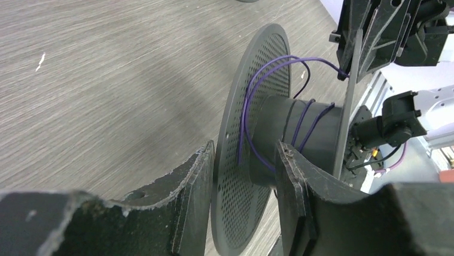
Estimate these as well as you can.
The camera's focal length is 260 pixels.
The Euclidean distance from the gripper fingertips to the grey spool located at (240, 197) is 5.5 cm.
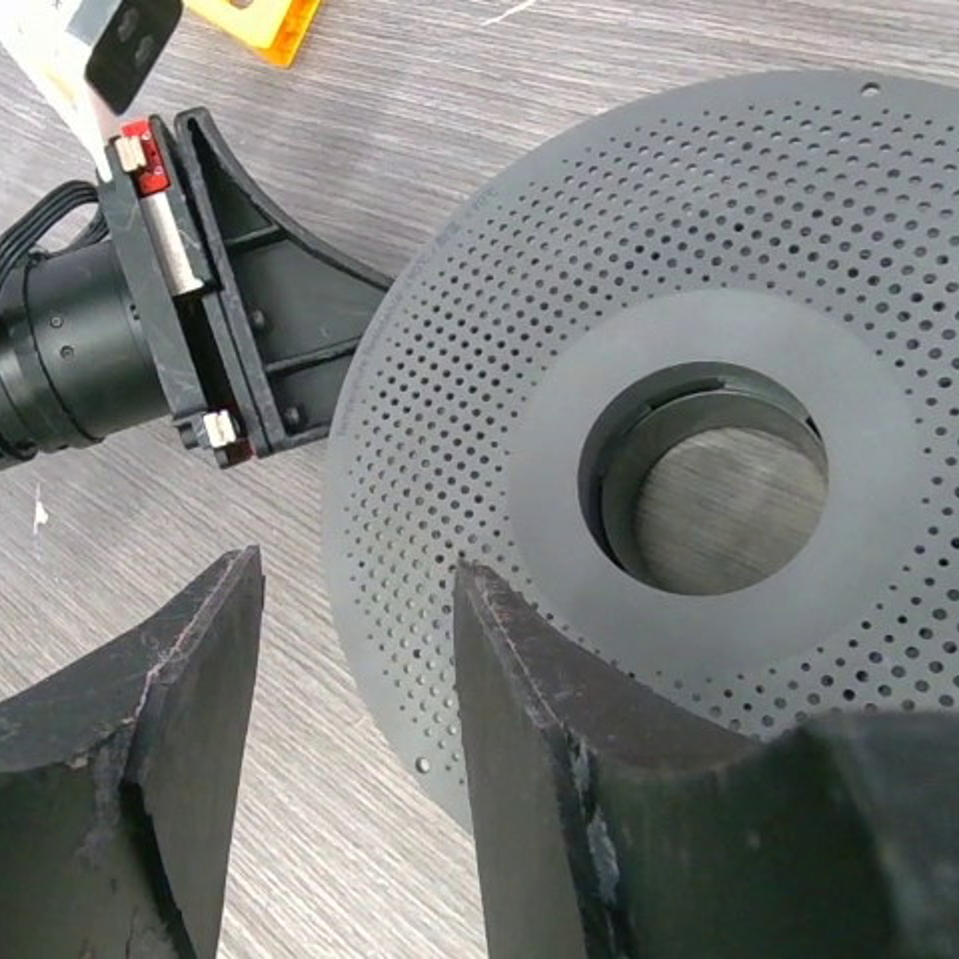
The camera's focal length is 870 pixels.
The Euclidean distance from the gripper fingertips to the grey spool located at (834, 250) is 13.5 cm.
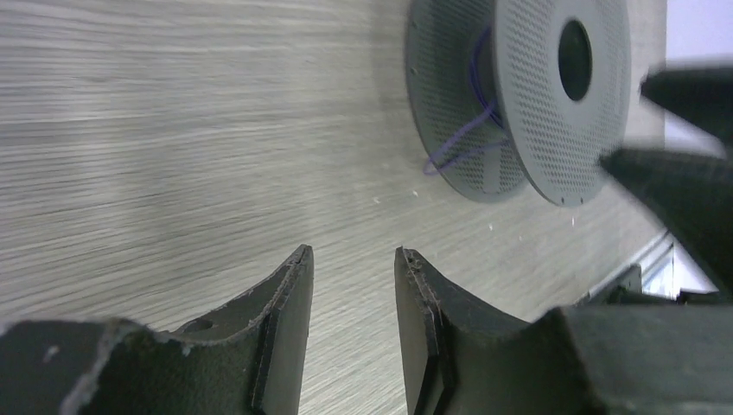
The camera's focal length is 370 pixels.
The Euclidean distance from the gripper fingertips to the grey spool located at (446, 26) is 19.2 cm.
